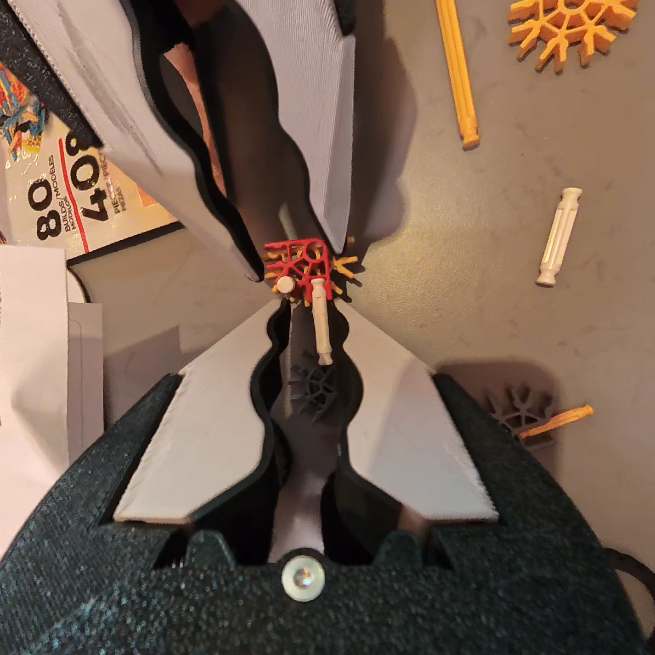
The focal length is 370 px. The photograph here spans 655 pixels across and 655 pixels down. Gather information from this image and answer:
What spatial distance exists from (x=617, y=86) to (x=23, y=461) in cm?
20.2

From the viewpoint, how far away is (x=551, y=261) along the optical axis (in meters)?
0.136

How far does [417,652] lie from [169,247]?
0.183 meters

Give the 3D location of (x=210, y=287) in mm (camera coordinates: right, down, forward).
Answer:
(-57, -19, 177)

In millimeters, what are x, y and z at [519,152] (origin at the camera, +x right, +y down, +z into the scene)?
(70, -64, 142)

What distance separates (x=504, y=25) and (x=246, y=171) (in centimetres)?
11.2

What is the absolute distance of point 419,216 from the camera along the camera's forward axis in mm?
152

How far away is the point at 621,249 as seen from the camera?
135mm

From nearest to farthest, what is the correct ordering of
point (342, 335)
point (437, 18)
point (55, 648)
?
point (55, 648) → point (342, 335) → point (437, 18)

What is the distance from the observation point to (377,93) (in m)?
0.155

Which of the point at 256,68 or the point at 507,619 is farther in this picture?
the point at 256,68

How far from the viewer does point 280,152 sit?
6.53 inches

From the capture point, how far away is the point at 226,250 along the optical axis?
12.9 centimetres

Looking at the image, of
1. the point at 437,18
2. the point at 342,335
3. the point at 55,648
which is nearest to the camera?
the point at 55,648

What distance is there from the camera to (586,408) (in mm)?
136

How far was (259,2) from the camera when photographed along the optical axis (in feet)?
0.286

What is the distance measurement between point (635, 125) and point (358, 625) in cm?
17.0

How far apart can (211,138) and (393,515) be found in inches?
6.69

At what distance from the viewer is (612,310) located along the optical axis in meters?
0.136

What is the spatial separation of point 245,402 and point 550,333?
4.62 inches

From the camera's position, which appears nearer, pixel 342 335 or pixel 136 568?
pixel 136 568

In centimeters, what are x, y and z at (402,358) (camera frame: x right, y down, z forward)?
(2.0, 0.8, 10.1)
